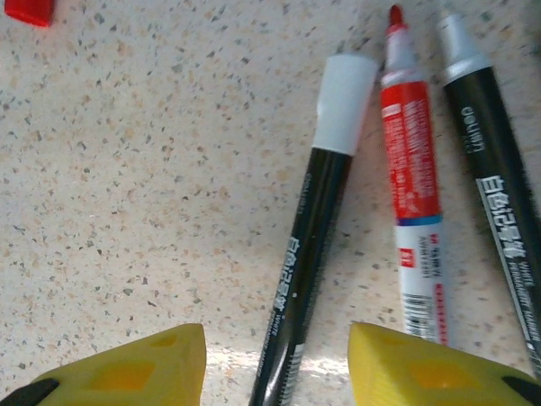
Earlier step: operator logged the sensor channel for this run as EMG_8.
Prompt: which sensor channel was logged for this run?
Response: EMG_8

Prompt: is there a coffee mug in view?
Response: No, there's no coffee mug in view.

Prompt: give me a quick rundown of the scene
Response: Three markers lie on a pale speckled surface, two with black barrels and one red and white. A small piece of red plastic is at the top left edge. Two yellow gripper fingers with black ends come in from the bottom.

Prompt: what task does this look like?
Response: It looks like the gripper is about to pick up or sort items from the surface.

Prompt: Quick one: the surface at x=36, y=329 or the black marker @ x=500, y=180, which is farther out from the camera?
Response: The surface at x=36, y=329

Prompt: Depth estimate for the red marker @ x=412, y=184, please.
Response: 0.112m

